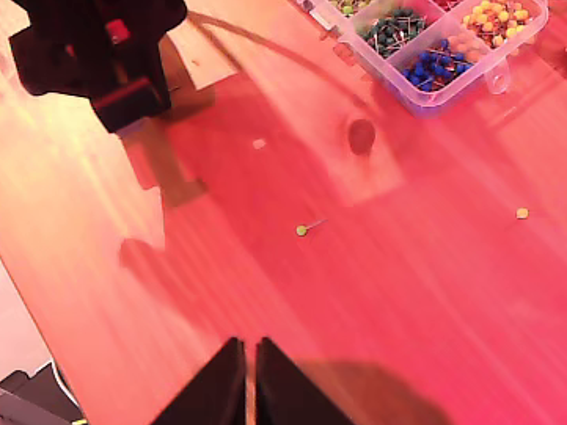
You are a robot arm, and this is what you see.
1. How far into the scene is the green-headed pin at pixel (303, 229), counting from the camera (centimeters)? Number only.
27.6
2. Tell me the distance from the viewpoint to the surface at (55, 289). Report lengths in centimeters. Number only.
28.4
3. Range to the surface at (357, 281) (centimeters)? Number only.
26.6
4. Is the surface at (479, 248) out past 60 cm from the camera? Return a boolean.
false
